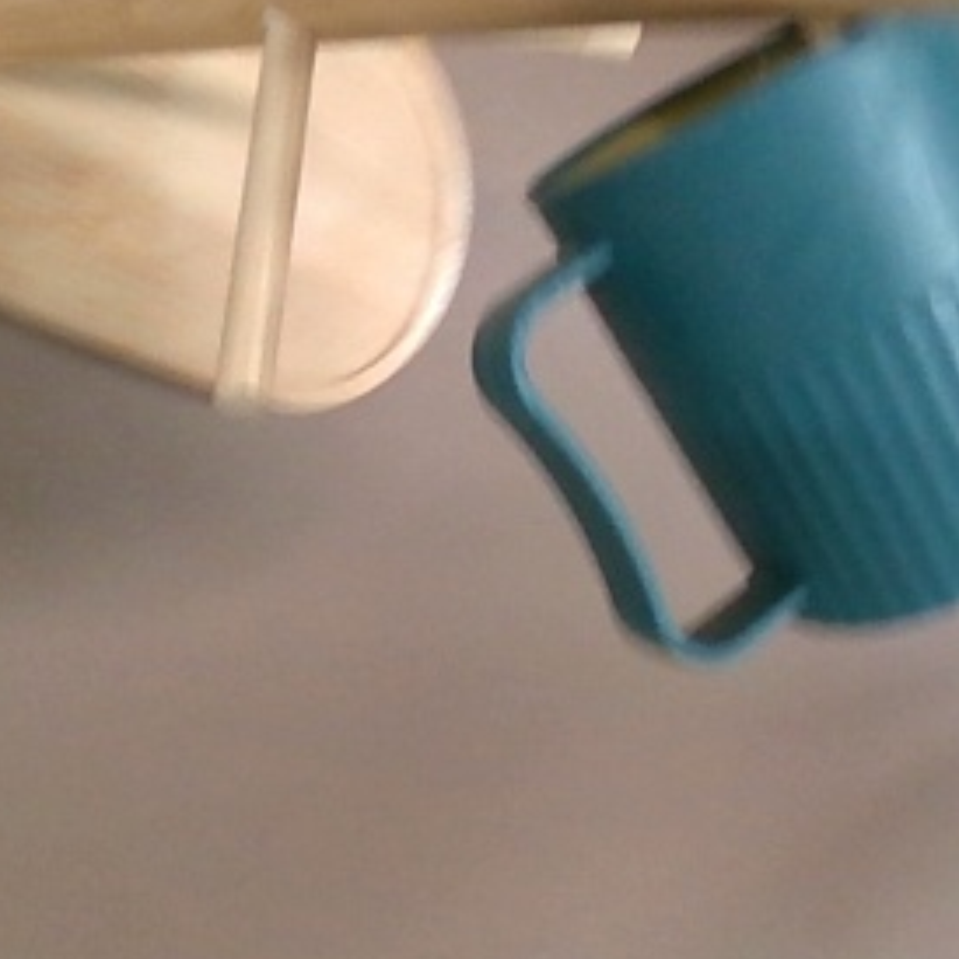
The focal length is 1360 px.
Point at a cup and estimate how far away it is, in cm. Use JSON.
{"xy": [810, 257], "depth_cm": 21.1}
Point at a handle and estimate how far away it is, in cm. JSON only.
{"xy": [771, 596], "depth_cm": 25.0}
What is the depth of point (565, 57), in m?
0.534
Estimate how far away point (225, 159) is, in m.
0.404
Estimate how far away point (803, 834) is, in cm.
83.6
